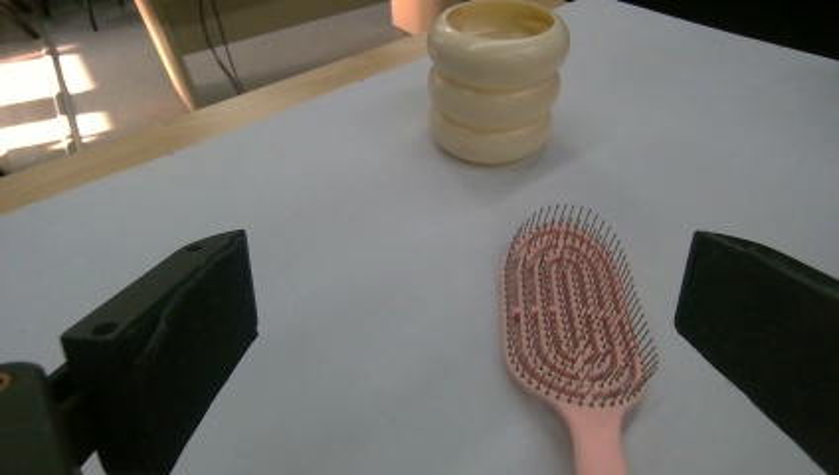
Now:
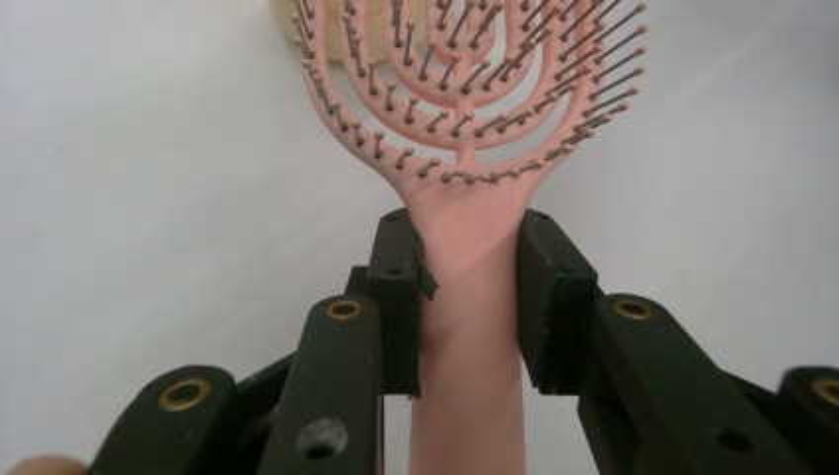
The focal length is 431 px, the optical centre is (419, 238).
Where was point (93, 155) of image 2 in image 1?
[320, 216]
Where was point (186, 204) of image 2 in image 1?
[383, 248]
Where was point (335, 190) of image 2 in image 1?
[485, 242]
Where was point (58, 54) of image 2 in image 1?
[293, 158]
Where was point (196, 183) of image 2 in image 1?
[389, 235]
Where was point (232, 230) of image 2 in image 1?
[416, 264]
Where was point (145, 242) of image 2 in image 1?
[358, 269]
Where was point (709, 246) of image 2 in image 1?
hidden
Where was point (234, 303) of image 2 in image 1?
[422, 310]
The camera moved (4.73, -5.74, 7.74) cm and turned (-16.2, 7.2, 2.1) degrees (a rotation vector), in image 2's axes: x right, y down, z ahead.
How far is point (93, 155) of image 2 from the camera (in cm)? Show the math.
In image 1: (320, 216)
Lens distortion: small
With the camera's turn undone = (320, 216) rotated by (16.2, -7.2, -2.1) degrees = (250, 90)
Shift in x = 250 − 93 = 157 px
Pixels from centre = 250 − 419 = -169 px
Depth = (focal length × move right − pixels from centre × move ahead) / shift = (431 × 4.73 − (-169) × 7.74) / 157 = (2038.63 − (-1308.06)) / 157 = 3346.69 / 157 = 21.3 cm
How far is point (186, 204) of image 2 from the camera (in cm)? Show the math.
In image 1: (383, 248)
Lens distortion: small
With the camera's turn undone = (383, 248) rotated by (16.2, -7.2, -2.1) degrees = (323, 125)
Shift in x = 323 − 186 = 137 px
Pixels from centre = 323 − 419 = -96 px
Depth = (focal length × move right − pixels from centre × move ahead) / shift = (431 × 4.73 − (-96) × 7.74) / 137 = (2038.63 − (-743.04)) / 137 = 2781.67 / 137 = 20.3 cm
